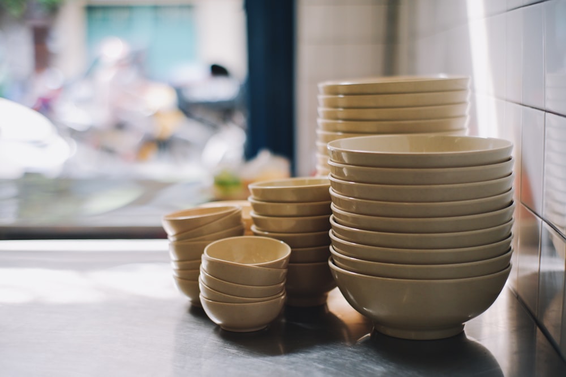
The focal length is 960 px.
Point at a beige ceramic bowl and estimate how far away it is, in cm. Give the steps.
Location: (421, 206)
Edge pixels: (333, 204), (510, 204)
Apparent size = 510 - 333 = 177 px
Actual size ≈ 17.6 cm
Depth = focal length * actual size / apparent size = 960 * 17.6 / 177 = 95.5 cm
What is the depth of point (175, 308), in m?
1.139
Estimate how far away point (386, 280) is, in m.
0.968
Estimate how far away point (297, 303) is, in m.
1.132
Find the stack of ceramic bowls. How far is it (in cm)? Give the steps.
Location: (421, 228)
Edge pixels: (420, 338), (421, 135)
Apparent size = sqrt((421 - 420)^2 + (338 - 135)^2) = 203 px
Actual size ≈ 20.4 cm
Depth = focal length * actual size / apparent size = 960 * 20.4 / 203 = 96.5 cm
